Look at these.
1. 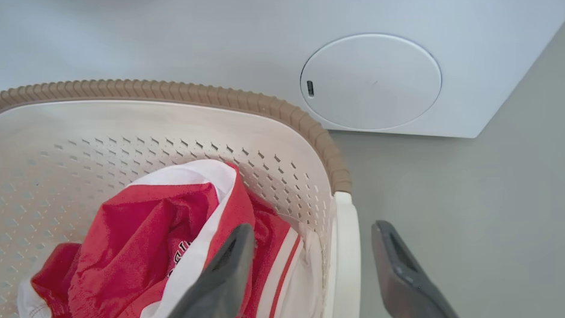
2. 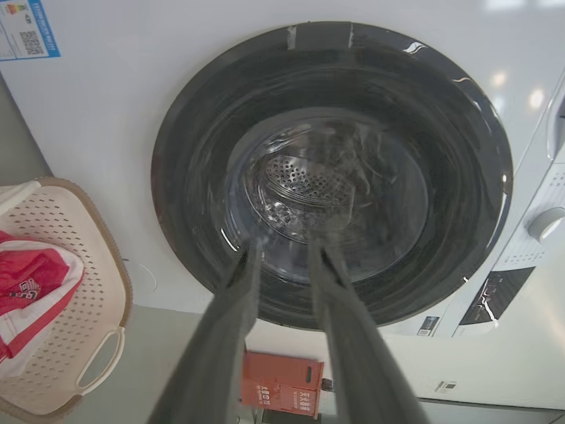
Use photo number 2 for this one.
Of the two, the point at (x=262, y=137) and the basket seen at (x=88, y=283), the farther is the basket seen at (x=88, y=283).
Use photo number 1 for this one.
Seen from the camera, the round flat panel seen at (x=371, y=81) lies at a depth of 24.4 cm.
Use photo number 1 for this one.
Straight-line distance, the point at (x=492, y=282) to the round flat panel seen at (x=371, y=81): 19.9 cm.
